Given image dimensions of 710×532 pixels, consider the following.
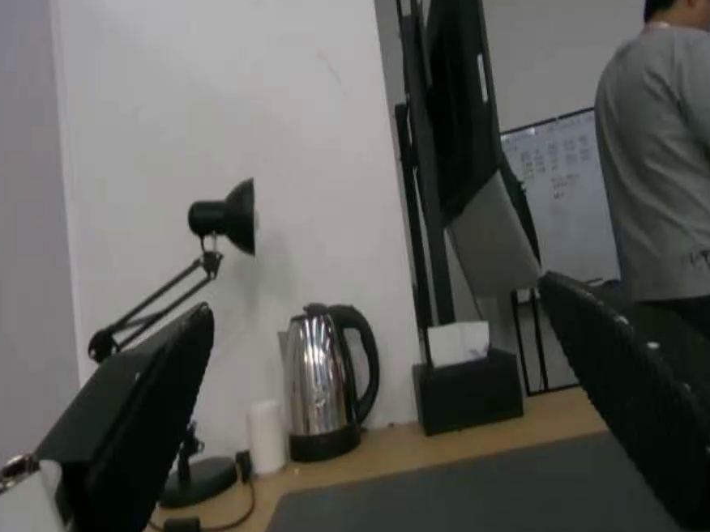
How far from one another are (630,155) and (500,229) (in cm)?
63.8

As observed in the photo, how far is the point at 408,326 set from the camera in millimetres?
928

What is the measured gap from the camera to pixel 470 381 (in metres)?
0.800

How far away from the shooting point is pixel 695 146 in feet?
3.948

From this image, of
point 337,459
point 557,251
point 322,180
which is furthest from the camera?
point 557,251

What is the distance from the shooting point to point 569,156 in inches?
117.06

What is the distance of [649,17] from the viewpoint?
1.367 m

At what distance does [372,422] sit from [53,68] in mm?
1078

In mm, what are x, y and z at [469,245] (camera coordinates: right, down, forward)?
(613, -78, 2133)

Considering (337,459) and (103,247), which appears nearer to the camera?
(337,459)

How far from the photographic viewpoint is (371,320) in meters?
0.935

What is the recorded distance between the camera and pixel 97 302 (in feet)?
3.250

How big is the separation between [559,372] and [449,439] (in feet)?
9.342

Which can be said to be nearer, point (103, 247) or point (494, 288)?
point (103, 247)

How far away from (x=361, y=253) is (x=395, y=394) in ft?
0.860

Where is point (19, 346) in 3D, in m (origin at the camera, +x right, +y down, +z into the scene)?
(-0.756, 0.137, 0.847)

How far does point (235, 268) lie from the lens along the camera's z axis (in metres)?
0.968

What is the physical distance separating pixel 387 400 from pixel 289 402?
244 mm

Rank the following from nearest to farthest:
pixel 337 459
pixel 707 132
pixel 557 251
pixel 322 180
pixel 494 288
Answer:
pixel 337 459 → pixel 322 180 → pixel 707 132 → pixel 494 288 → pixel 557 251

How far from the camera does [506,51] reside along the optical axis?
3.293m

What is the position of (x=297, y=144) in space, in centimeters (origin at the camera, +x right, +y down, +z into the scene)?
(-14.3, -22.5, 97.0)

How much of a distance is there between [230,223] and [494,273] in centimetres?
167.1

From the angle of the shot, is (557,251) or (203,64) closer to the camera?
(203,64)
